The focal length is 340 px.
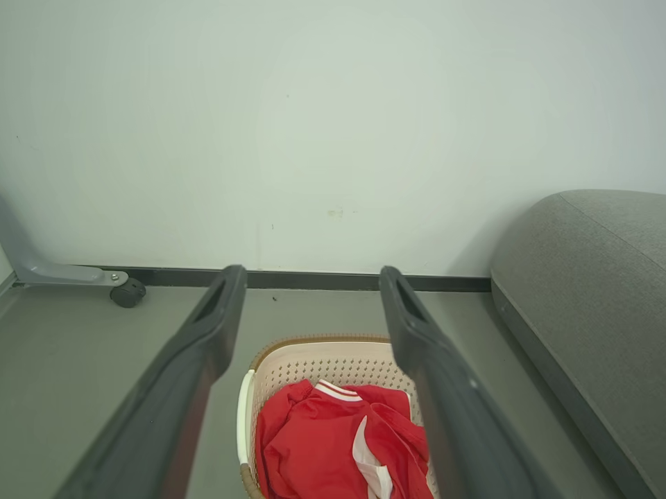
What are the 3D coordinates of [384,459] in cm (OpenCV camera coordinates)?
(6.7, 27.2, 42.0)

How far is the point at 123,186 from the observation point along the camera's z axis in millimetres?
580

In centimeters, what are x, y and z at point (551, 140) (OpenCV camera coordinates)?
(41.1, -20.6, 65.8)

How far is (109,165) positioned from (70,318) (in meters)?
0.308

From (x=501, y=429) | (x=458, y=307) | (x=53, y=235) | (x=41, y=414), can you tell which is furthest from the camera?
(x=458, y=307)

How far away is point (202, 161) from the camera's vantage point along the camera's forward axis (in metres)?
0.581

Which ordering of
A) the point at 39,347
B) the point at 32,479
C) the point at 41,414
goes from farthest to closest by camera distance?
the point at 39,347
the point at 41,414
the point at 32,479

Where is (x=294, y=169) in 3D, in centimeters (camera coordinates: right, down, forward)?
(-7.0, -14.6, 61.7)

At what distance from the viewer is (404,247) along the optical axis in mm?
757

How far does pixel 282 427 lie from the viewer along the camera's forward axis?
46.4cm

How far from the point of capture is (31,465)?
397mm

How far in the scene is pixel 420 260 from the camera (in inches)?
30.99

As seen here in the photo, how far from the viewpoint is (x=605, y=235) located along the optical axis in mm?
542

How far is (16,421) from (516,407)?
828mm

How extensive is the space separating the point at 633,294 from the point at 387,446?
402 millimetres

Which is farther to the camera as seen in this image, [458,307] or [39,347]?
[458,307]

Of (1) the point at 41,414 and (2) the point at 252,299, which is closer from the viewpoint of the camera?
(1) the point at 41,414

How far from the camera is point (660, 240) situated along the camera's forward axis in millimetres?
502

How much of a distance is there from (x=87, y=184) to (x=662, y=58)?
1031mm

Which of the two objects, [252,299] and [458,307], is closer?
[252,299]

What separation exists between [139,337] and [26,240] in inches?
11.35

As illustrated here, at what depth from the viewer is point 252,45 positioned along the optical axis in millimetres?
499

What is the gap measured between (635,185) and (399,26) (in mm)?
623
